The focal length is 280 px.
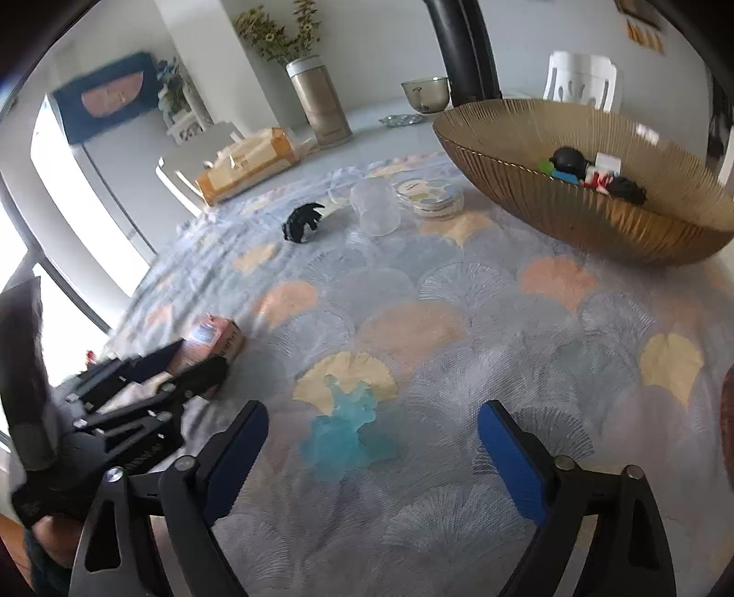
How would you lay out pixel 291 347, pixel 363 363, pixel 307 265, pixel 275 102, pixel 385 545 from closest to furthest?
pixel 385 545
pixel 363 363
pixel 291 347
pixel 307 265
pixel 275 102

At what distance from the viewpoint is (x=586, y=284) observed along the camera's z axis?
0.442 feet

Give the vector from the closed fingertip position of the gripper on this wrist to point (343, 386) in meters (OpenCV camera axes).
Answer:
(-0.015, -0.005, 0.016)

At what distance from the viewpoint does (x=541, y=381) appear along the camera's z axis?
11.4 centimetres

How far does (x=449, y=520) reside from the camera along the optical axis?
3.60 inches

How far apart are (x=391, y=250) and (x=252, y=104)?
2.935 feet

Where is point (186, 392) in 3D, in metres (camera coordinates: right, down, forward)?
(-0.104, 0.037, 0.132)

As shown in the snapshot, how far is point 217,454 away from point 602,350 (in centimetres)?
17.4

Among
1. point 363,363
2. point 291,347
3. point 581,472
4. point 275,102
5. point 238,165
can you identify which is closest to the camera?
point 581,472

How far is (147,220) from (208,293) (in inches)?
37.57

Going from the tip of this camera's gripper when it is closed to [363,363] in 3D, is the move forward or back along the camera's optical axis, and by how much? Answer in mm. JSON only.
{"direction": "forward", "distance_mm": 21}

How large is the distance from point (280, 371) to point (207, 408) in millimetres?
61

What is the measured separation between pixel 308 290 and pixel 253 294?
0.055 meters

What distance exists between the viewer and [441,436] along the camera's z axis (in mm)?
115

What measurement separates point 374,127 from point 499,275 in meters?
0.495

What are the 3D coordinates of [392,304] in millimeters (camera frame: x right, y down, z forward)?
(14, -13, 170)

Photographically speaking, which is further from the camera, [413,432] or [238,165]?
[238,165]

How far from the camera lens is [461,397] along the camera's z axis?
0.404 ft

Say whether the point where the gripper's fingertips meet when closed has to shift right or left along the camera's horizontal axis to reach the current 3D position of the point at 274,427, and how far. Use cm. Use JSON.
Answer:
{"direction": "left", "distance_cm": 5.3}

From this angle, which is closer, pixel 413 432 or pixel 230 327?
pixel 413 432

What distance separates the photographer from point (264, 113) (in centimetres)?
67.9

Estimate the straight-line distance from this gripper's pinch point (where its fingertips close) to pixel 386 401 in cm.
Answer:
0.8

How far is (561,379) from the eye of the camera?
11.1 cm

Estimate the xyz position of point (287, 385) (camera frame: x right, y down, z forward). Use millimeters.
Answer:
(-47, 34, 156)

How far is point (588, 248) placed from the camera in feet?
0.407

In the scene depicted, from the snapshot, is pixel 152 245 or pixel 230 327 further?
pixel 152 245

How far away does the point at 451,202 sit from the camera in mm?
201
